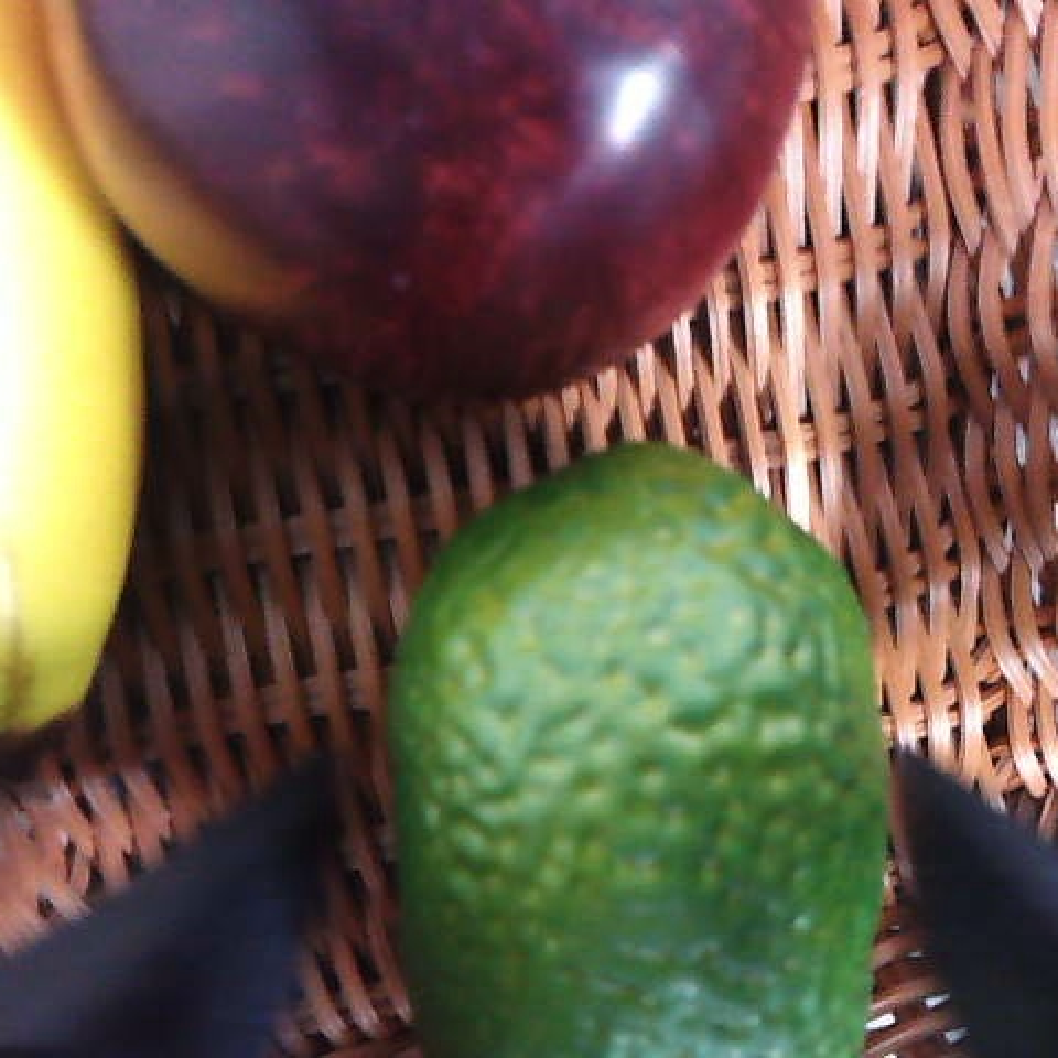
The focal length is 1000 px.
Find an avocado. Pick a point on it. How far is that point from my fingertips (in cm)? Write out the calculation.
Where the fingertips would meet: pixel (623, 770), depth ≈ 12.3 cm
Avocado: pixel (633, 664), depth ≈ 8.5 cm
Forward = object depth − fingertip depth = 8.5 − 12.3 = -3.8 cm
Right of the fingertips ≈ 0.1 cm
Down from the fingertips ≈ -1.8 cm
Distance = √(forward² + right² + down²) = √((-3.8)² + 0.1² + (-1.8)²) = 4.2 cm
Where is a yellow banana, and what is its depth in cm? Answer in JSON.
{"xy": [5, 397], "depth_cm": 9.1}
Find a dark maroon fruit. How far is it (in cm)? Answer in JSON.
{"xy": [448, 179], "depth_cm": 7.5}
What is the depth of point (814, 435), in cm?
14.2
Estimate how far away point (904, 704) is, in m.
0.15
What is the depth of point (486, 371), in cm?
9.0
